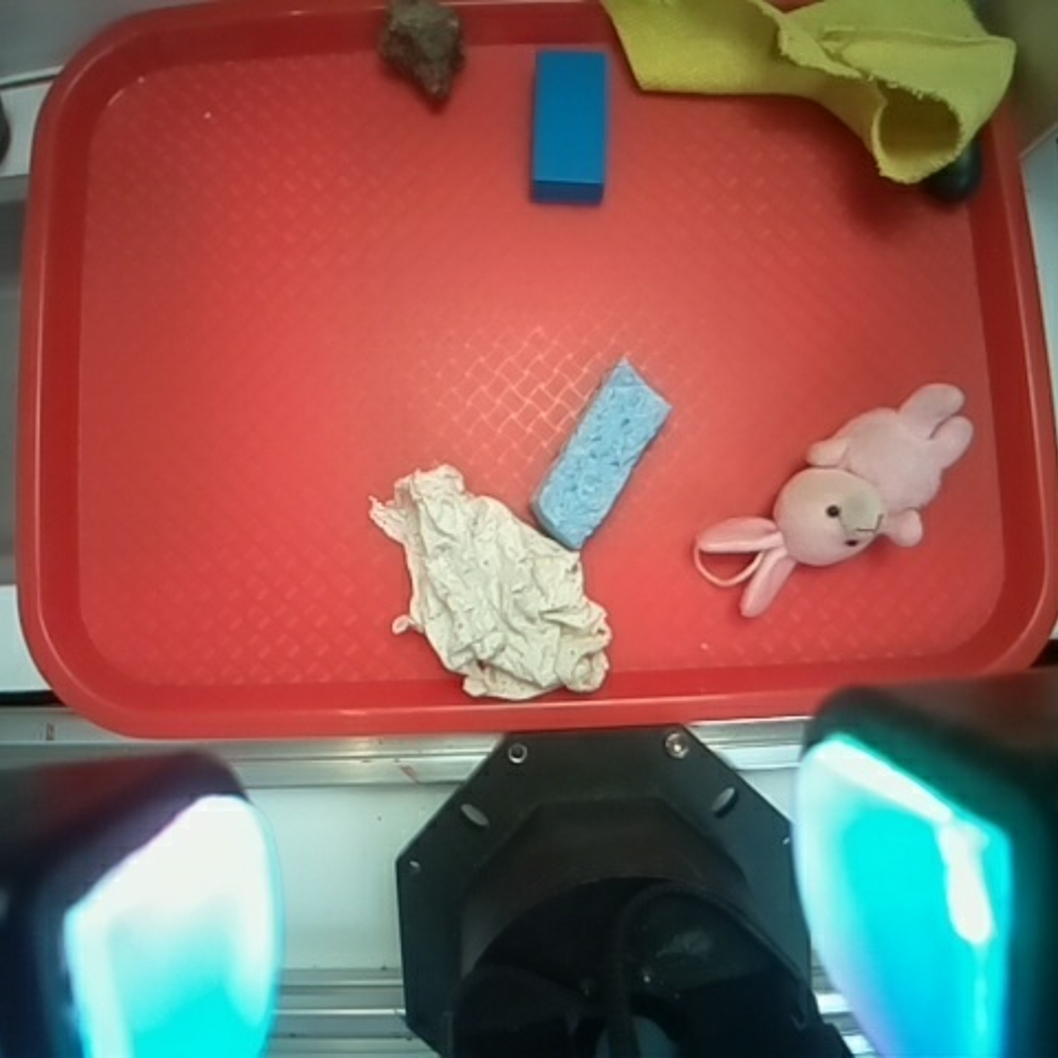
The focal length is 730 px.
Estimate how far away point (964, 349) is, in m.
0.30
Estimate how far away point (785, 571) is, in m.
0.29
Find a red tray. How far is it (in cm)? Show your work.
Position in the image: (270, 329)
Opposite edges: (23, 369), (1045, 369)
Size in the image = 1045 − 23 = 1022 px
Real size ≈ 41.4 cm
Distance from the camera = focal length × real size ÷ size in the image = 730 × 41.4 ÷ 1022 = 29.6 cm
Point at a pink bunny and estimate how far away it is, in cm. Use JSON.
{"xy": [854, 503], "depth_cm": 26.4}
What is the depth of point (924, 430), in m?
0.27
